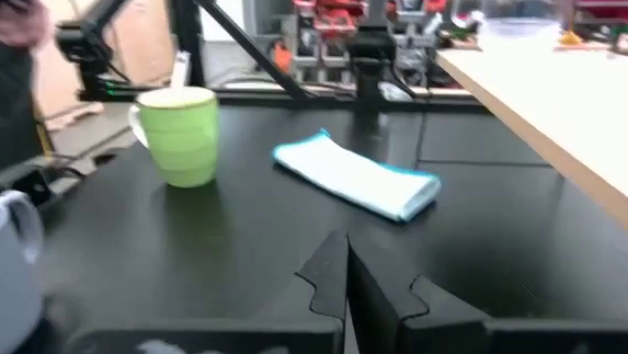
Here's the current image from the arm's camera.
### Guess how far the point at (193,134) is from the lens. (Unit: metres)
0.408 m.

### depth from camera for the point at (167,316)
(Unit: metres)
0.272 m.

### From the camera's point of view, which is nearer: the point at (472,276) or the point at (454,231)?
The point at (472,276).

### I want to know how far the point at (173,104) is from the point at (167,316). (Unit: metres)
0.226 m.

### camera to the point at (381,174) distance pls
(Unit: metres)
0.449 m.

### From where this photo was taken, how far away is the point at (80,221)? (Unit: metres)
0.390 m.

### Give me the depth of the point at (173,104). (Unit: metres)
0.391 m.

